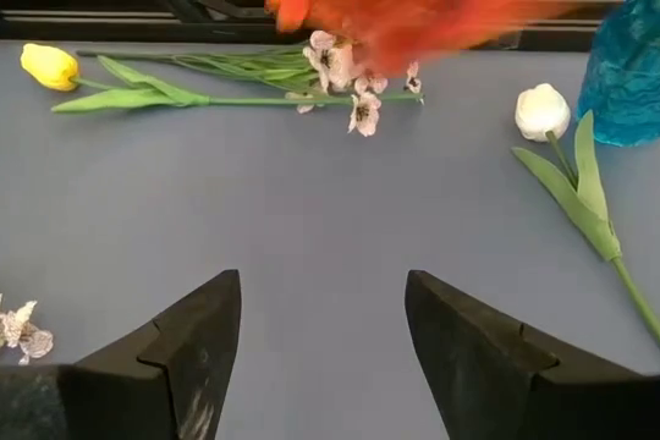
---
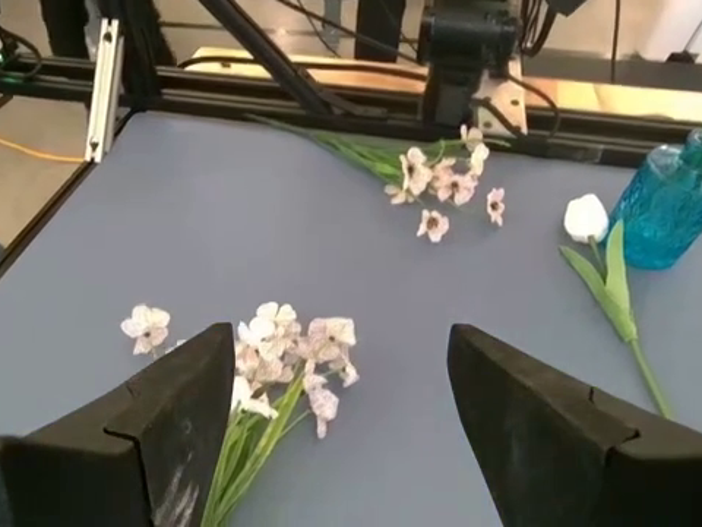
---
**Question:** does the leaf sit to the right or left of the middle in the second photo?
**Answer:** right

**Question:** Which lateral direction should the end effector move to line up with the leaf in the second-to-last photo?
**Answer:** right

